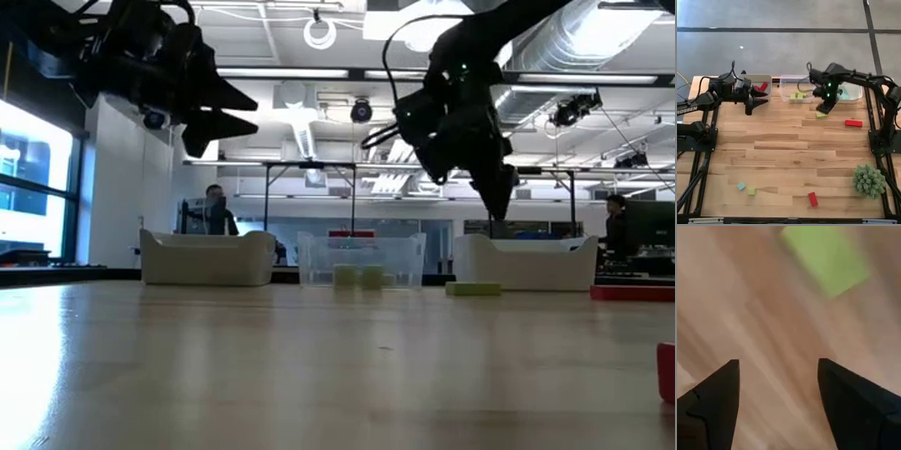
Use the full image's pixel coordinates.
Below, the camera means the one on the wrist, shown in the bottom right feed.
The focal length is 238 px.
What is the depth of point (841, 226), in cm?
16.2
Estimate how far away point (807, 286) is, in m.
0.190
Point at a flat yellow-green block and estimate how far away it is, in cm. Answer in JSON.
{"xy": [826, 246], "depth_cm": 15.9}
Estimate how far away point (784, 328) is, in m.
0.216
